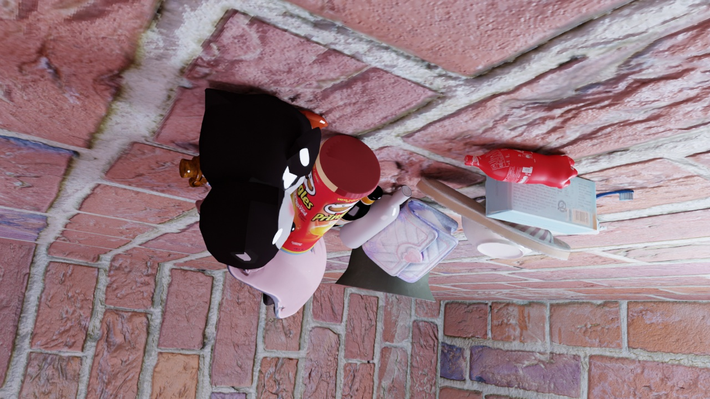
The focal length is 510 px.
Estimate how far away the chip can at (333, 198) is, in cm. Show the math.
Opposite edges: (361, 140), (296, 253)
True size across the line of sight ≈ 18.3 cm
Size in pixels = √((361 - 296)² + (253 - 140)²) = 130 px
Depth = focal length × true size / size in pixels = 510 × 18.3 / 130 = 71.8 cm
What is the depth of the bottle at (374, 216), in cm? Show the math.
Opposite edges: (342, 242), (411, 191)
True size across the line of sight ≈ 15.5 cm
Size in pixels = √((411 - 342)² + (242 - 191)²) = 86 px
Depth = focal length × true size / size in pixels = 510 × 15.5 / 86 = 91.9 cm
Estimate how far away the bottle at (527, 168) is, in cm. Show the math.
Opposite edges: (464, 160), (577, 173)
True size across the line of sight ≈ 14.5 cm
Size in pixels = √((577 - 464)² + (173 - 160)²) = 114 px
Depth = focal length × true size / size in pixels = 510 × 14.5 / 114 = 64.9 cm
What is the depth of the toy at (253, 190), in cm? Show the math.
Opposite edges: (260, 94), (260, 267)
True size across the line of sight ≈ 19.1 cm
Size in pixels = 267 - 94 = 173 px
Depth = focal length × true size / size in pixels = 510 × 19.1 / 173 = 56.3 cm
